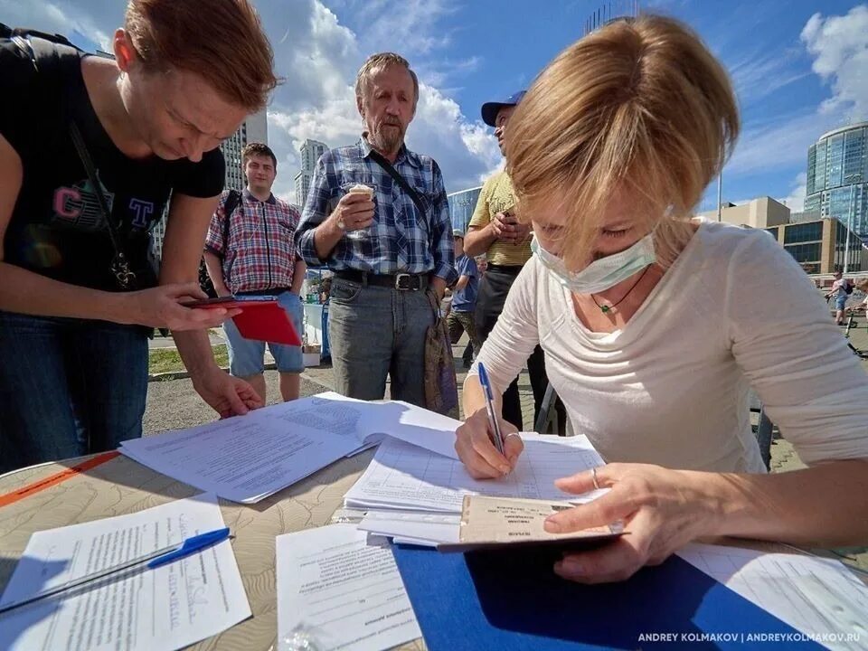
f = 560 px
Tell me how wide the blue ballpoint pen at column 491, row 408 is. I need it in millimeters. Tell me briefly. 9 mm
